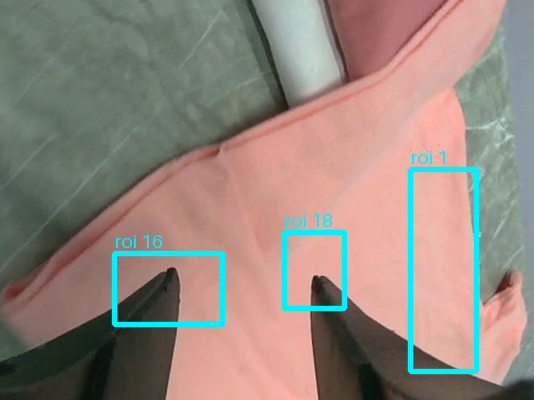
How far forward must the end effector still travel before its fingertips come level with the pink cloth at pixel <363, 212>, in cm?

approx. 14.5 cm

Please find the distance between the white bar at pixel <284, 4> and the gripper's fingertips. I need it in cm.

approx. 13.3 cm

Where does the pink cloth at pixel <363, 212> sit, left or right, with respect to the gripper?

right

